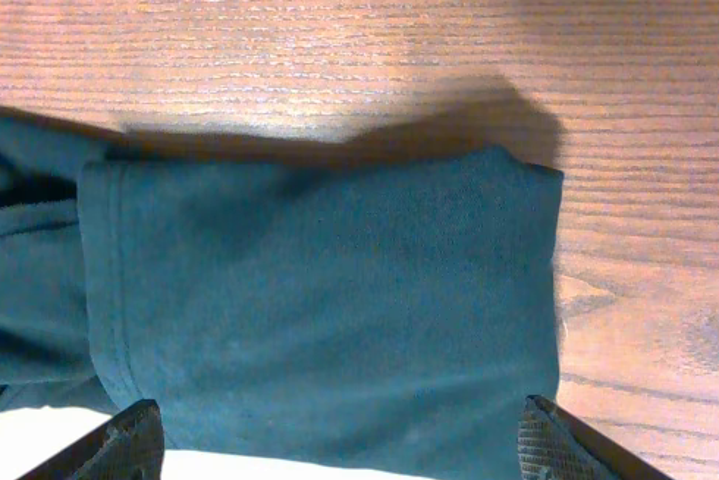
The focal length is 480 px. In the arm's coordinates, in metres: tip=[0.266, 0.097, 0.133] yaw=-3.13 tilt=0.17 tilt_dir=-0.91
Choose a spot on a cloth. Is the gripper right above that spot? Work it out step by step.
Cloth: pixel (314, 303)
Spot straight below the gripper: (366, 270)
Offset right in the image ~ -0.022 m
Offset up in the image ~ -0.015 m
Image right, in the arm's axes = (cos(yaw), sin(yaw)) = (cos(-3.13), sin(-3.13)) = (-1.000, -0.012)
Image up, in the arm's axes = (-sin(yaw), cos(yaw)) = (0.012, -1.000)
Move = offset right * image right + offset up * image up = -0.022 * (-1.000, -0.012) + (-0.015) * (0.012, -1.000) = (0.022, 0.015) m
Target = tip + move = (0.266, 0.097) + (0.022, 0.015) = (0.288, 0.112) m
Distance to move = sqrt(0.022**2 + 0.015**2) = 0.027 m
Lined up (within 0.02 m)? 0.027 >= 0.02, so no
